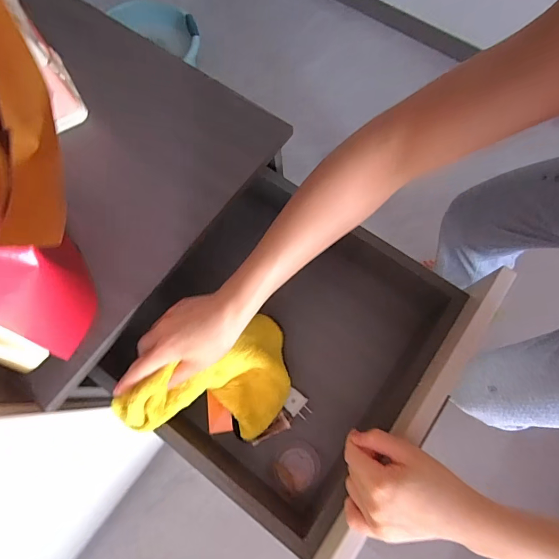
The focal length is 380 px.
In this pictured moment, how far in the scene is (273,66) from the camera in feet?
4.244

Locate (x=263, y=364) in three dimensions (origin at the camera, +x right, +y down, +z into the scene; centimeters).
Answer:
(-1.9, 10.3, 46.5)

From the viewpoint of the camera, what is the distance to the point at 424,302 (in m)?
0.570

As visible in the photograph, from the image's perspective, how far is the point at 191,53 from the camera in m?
1.237

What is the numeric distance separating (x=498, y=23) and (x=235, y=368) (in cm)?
142.3

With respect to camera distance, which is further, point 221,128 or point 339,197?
point 221,128

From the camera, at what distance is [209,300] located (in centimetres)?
41.1

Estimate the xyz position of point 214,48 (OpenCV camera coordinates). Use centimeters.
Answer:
(-21.8, -77.6, 125.1)

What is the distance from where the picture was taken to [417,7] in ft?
3.811

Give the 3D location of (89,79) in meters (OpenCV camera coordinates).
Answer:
(-0.267, -0.282, 0.531)

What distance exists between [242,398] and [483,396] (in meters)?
0.371

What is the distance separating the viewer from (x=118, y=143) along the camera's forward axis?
0.521m

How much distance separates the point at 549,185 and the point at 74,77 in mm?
712

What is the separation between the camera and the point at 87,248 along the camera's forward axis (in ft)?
1.607

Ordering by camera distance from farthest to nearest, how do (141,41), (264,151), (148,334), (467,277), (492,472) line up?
(492,472)
(467,277)
(141,41)
(264,151)
(148,334)

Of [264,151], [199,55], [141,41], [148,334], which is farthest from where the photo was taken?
[199,55]

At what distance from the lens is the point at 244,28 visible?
125.2 cm

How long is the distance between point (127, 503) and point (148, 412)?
0.734m

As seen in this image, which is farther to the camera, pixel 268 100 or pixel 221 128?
pixel 268 100

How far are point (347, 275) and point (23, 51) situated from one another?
463 millimetres

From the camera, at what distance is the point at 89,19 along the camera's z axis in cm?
55.4

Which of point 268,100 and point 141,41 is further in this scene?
point 268,100

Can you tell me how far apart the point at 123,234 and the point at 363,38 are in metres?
1.219
